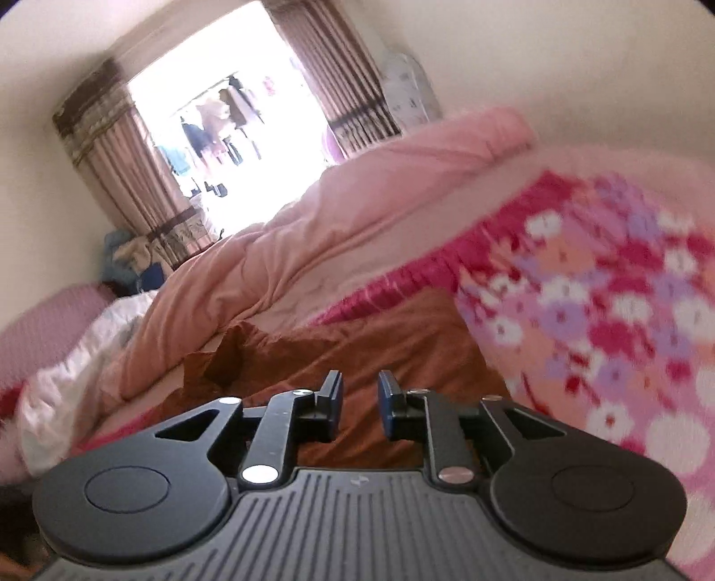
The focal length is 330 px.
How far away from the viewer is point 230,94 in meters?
2.243

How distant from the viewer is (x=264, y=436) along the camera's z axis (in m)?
0.071

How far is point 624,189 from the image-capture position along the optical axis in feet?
0.979

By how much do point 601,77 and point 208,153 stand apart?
9.144 ft

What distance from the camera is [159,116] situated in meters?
2.161

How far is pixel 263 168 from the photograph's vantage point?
263.8 centimetres

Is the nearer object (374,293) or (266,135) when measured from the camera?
(374,293)

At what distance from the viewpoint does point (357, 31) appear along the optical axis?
6.552ft

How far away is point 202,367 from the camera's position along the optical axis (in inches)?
15.69

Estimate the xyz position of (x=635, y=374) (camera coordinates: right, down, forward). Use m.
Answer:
(0.184, 0.048, 0.167)

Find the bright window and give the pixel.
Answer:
(233, 116)

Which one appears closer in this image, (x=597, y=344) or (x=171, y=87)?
(x=597, y=344)

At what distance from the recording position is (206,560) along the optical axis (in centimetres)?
3.5

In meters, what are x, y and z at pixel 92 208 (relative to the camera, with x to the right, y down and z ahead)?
(-2.056, -0.734, 1.925)

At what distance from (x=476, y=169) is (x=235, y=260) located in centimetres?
58.1

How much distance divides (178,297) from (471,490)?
76.6cm

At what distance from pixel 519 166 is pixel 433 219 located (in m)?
0.229
